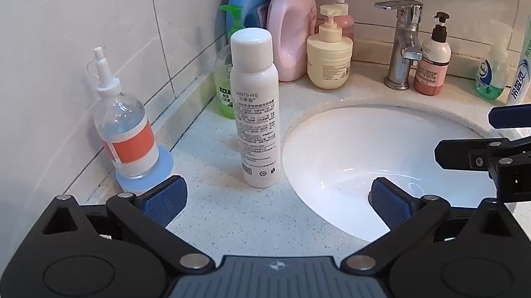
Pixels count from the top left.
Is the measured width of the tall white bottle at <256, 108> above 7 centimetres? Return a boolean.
false
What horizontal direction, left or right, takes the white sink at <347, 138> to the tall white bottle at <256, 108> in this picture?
left
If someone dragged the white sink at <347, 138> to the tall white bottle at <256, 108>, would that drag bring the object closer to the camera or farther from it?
closer
